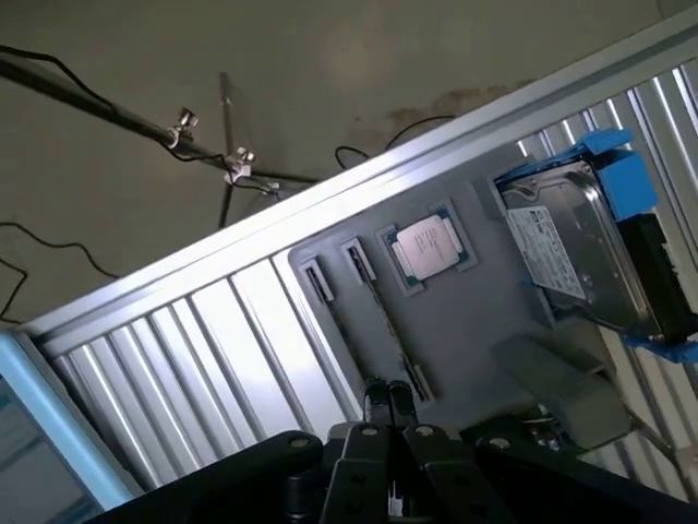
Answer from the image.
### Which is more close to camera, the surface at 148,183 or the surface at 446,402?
For the surface at 148,183 versus the surface at 446,402, closer to the camera is the surface at 446,402.

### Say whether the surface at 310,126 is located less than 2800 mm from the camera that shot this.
yes

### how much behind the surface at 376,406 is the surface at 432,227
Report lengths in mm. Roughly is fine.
In this image, the surface at 432,227 is behind the surface at 376,406 by roughly 200 mm.

